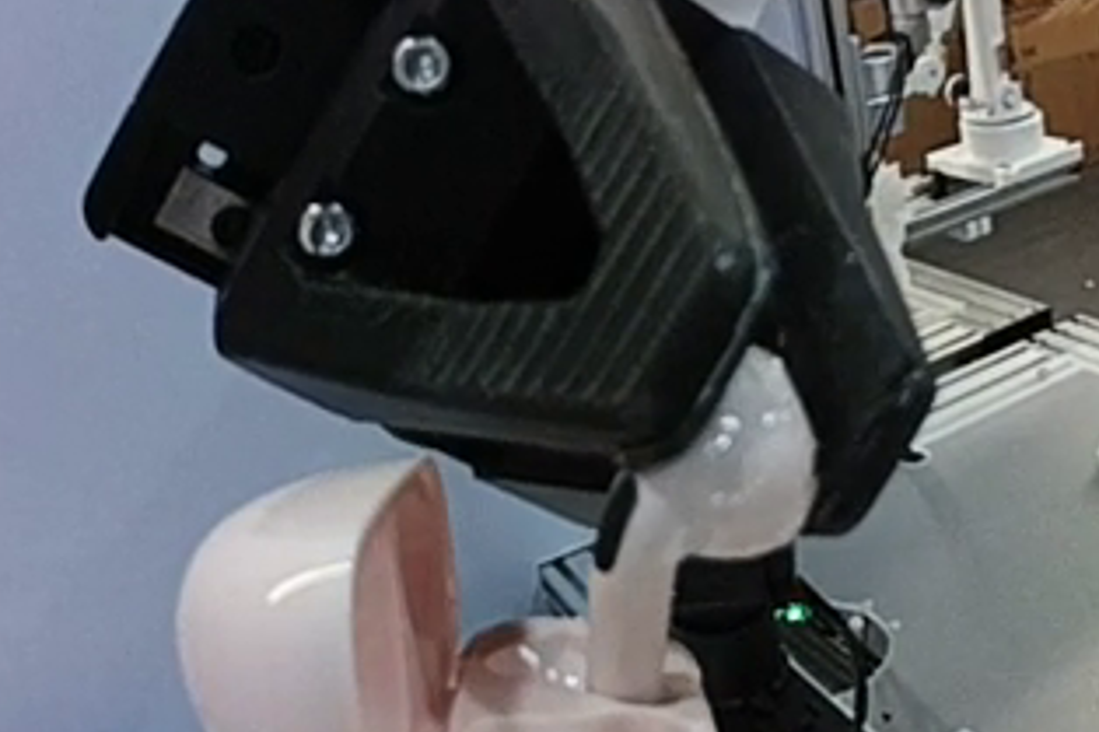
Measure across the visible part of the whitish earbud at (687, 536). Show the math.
True size ≈ 2.2 cm
Edge pixels: (596, 640), (803, 406)
Apparent size = √((803 - 596)² + (640 - 406)²) = 312 px
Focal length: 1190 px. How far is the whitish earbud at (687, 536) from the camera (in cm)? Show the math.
Depth = focal length · true size / apparent size = 1190 · 2.2 / 312 = 8.4 cm
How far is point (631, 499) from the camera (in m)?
0.084
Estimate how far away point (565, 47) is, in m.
0.103
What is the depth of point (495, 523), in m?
0.858
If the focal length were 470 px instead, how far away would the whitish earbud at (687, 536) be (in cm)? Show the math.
Depth = focal length · true size / apparent size = 470 · 2.2 / 312 = 3.3 cm
